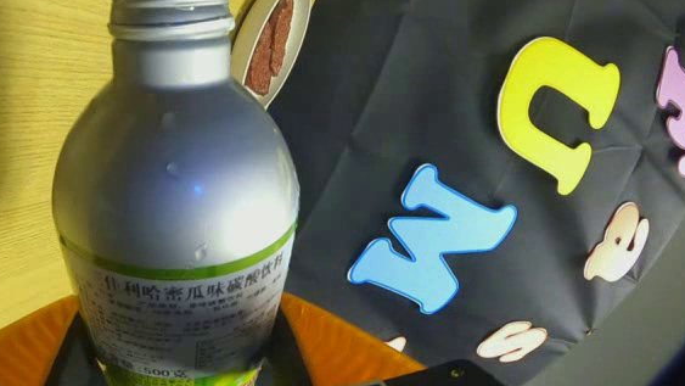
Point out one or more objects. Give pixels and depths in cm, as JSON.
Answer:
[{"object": "silver bottle", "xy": [175, 172], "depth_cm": 7.3}, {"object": "round coaster", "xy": [273, 38], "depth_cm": 49.2}]

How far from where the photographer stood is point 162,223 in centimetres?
7.3

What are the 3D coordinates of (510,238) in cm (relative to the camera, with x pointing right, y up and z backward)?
(40.2, -12.7, -86.9)

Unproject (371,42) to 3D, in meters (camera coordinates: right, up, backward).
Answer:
(0.076, 0.333, -0.748)

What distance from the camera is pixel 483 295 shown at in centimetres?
90.7

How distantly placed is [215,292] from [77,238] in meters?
0.036

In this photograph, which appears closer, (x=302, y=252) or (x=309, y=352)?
(x=309, y=352)

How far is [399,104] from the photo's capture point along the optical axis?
784 mm

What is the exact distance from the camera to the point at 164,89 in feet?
0.246

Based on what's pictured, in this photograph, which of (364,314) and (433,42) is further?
(364,314)

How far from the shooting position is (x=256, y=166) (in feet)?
0.280

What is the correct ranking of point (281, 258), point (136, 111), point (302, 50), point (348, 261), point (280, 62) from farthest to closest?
point (348, 261) → point (302, 50) → point (280, 62) → point (281, 258) → point (136, 111)

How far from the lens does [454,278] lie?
891 mm

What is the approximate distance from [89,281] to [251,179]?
0.051m

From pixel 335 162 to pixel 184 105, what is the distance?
2.430 ft

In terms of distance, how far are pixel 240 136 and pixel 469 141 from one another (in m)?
0.787

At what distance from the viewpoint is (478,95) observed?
30.76 inches

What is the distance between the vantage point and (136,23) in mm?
66
